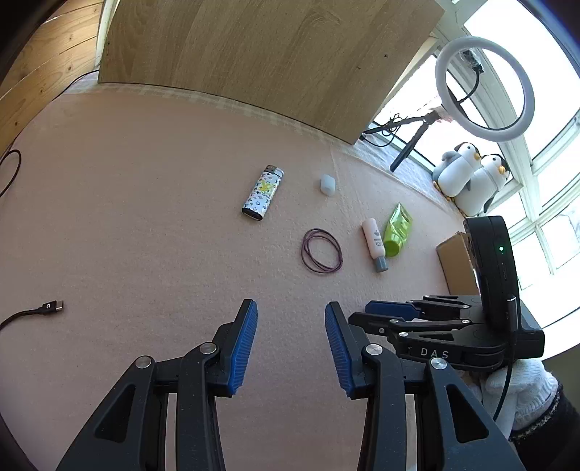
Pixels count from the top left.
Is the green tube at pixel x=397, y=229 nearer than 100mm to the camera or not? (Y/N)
N
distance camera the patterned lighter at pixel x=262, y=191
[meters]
0.232m
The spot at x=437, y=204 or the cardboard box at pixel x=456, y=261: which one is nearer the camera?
the cardboard box at pixel x=456, y=261
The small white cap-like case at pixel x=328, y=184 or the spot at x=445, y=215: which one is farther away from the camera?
the spot at x=445, y=215
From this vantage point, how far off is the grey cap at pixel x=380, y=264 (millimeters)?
266mm
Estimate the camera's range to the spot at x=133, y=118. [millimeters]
211mm
